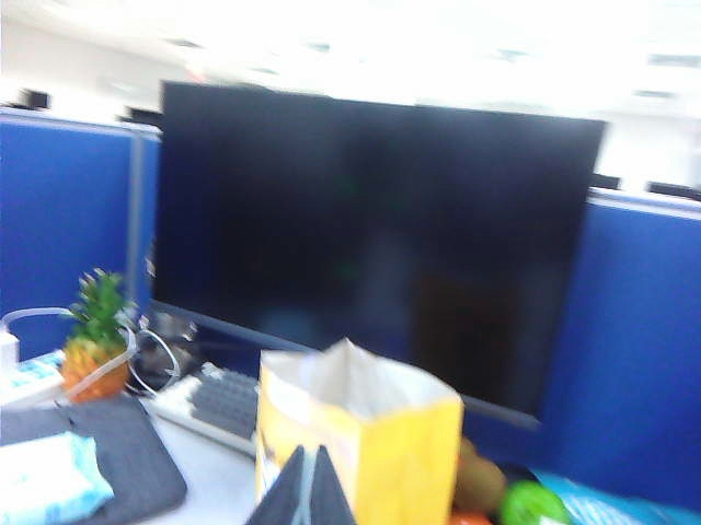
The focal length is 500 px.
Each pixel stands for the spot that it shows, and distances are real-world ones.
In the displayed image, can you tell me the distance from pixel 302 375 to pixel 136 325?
0.564 meters

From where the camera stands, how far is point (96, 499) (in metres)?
0.566

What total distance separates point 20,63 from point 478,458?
543.9cm

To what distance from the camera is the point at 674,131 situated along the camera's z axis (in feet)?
13.623

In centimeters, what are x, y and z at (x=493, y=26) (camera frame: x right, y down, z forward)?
(111.3, -191.0, 407.8)

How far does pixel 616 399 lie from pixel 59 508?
67.7 centimetres

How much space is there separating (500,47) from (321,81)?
1692mm

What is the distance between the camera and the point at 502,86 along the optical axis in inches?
174.78

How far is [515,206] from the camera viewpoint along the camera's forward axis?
1.859ft

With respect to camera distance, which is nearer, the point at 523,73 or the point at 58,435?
the point at 58,435

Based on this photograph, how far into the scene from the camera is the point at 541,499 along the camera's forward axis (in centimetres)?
55.5

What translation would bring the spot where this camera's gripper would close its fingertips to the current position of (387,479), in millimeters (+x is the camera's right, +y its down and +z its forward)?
(32, 125, 275)

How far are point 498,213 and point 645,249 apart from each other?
203mm

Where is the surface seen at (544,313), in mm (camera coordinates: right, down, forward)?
(215, 60, 571)

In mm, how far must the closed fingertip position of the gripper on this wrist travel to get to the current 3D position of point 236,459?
710

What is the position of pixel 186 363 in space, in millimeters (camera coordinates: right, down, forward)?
(-302, 183, 887)

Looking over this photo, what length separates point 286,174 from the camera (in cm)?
68.2

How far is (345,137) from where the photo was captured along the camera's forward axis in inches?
25.14

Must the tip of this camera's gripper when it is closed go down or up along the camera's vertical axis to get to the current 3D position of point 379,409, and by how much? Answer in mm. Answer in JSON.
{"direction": "down", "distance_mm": 101}

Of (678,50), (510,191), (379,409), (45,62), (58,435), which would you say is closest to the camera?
(379,409)

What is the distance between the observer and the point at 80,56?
504.7 cm

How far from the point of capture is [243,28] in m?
4.575

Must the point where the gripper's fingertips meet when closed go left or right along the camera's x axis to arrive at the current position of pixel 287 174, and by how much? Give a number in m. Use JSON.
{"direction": "left", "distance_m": 0.086}

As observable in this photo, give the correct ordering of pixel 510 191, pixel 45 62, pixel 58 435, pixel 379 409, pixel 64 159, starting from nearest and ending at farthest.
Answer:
pixel 379 409, pixel 510 191, pixel 58 435, pixel 64 159, pixel 45 62

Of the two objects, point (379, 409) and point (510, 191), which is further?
point (510, 191)

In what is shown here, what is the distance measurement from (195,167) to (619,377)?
0.658 metres

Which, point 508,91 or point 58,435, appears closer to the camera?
point 58,435
